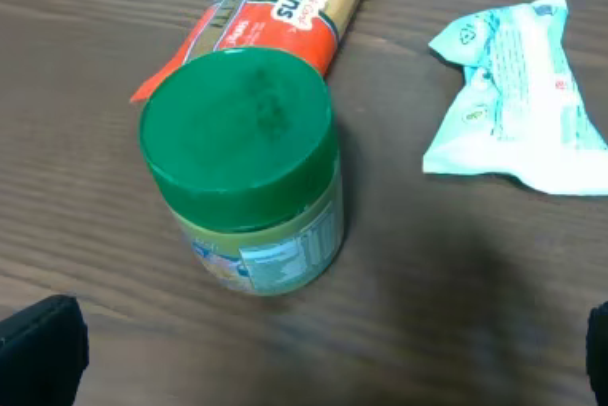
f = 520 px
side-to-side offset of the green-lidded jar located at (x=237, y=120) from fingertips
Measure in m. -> left by 0.031 meters
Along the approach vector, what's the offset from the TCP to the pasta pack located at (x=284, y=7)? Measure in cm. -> 21.8 centimeters
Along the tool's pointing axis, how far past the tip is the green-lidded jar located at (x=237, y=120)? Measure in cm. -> 8.6 centimeters
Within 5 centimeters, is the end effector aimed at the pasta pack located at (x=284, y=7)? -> yes
